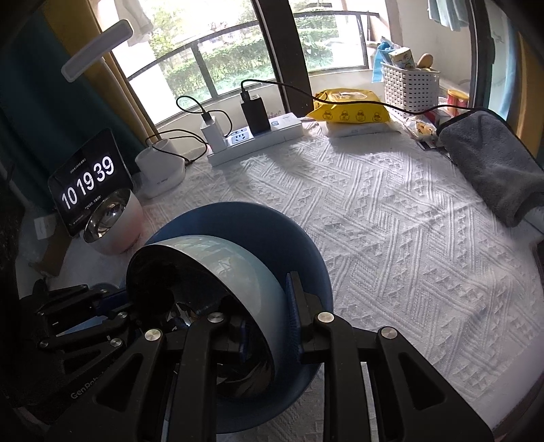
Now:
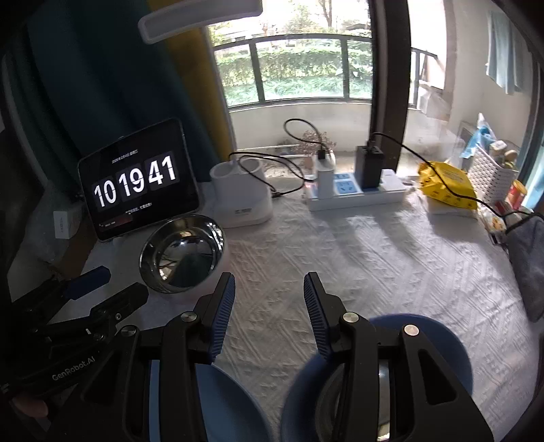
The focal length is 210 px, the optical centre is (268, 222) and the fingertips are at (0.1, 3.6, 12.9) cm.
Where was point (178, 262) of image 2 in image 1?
[111, 227]
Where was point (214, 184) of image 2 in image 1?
[140, 167]
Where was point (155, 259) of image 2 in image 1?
[95, 227]
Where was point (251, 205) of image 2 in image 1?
[168, 175]
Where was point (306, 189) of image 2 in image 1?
[208, 150]
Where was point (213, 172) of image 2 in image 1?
[137, 158]
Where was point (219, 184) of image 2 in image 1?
[142, 165]
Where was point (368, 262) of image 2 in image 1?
[254, 191]
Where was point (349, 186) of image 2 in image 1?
[243, 136]
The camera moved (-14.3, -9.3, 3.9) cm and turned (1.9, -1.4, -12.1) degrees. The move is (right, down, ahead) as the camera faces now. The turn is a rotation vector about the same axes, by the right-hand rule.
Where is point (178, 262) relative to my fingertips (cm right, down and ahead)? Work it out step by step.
Same point in image 1: (111, 227)
Lens distortion: too large to triangulate
Depth ≈ 25.3 cm
Right of the camera ≈ -11.8 cm
Down from the camera ≈ 5.2 cm
Offset = (right, down, depth) - fingertips = (-11.8, 5.2, 25.3) - (0.1, 3.6, 12.9) = (-11.9, 1.6, 12.4) cm
Between the fingers? no
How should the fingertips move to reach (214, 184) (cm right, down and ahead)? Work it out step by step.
Same point in image 1: (140, 167)
Lens distortion: too large to triangulate
Depth ≈ 34.3 cm
Right of the camera ≈ -9.2 cm
Down from the camera ≈ -6.4 cm
Offset = (right, down, depth) - fingertips = (-9.2, -6.4, 34.3) - (0.1, 3.6, 12.9) = (-9.3, -10.0, 21.4) cm
Between the fingers? no
